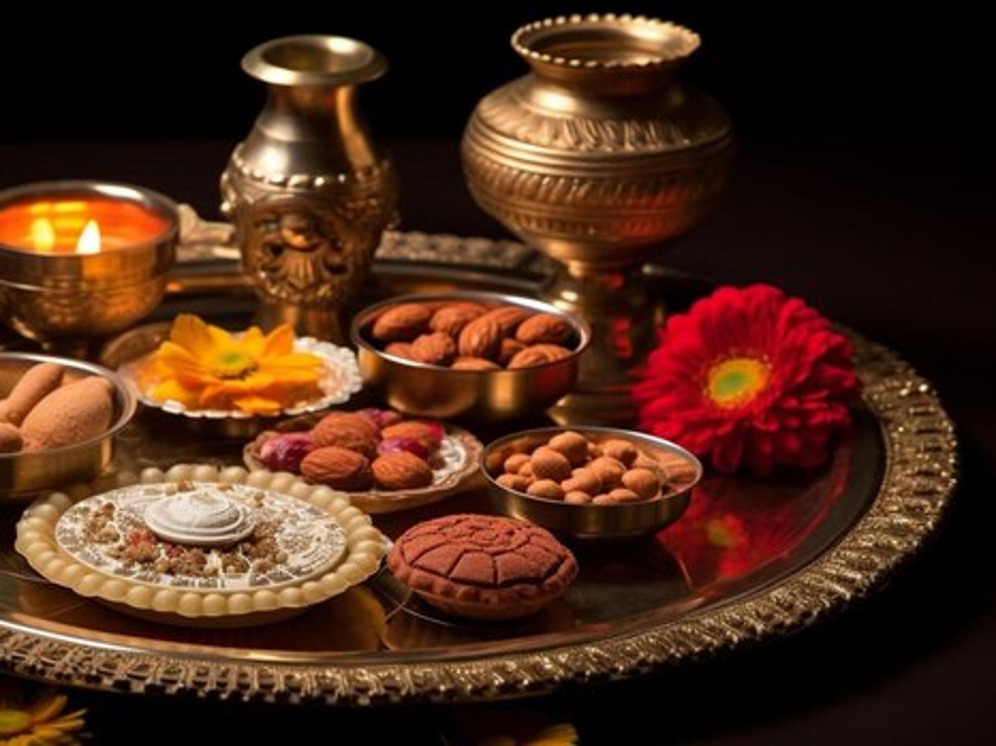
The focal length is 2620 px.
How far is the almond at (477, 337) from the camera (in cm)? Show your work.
Opposite edges: (458, 337), (502, 337)
Physical span: about 3.6 cm
Span in pixels = 502 - 458 = 44 px
Distance from the camera = focal length * physical span / span in pixels = 2620 * 3.6 / 44 = 214.4 cm
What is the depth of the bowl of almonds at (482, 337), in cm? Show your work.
Opposite edges: (351, 337), (590, 337)
Physical span: about 19.2 cm
Span in pixels = 590 - 351 = 239 px
Distance from the camera = focal length * physical span / span in pixels = 2620 * 19.2 / 239 = 210.5 cm
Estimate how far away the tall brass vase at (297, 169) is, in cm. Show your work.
Opposite edges: (309, 35), (309, 335)
Physical span: about 25.4 cm
Span in pixels = 335 - 35 = 300 px
Distance from the camera = focal length * physical span / span in pixels = 2620 * 25.4 / 300 = 221.8 cm
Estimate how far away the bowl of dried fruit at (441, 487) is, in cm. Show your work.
Opposite edges: (243, 463), (480, 459)
Physical span: about 18.2 cm
Span in pixels = sqrt((480 - 243)^2 + (463 - 459)^2) = 237 px
Distance from the camera = focal length * physical span / span in pixels = 2620 * 18.2 / 237 = 201.2 cm
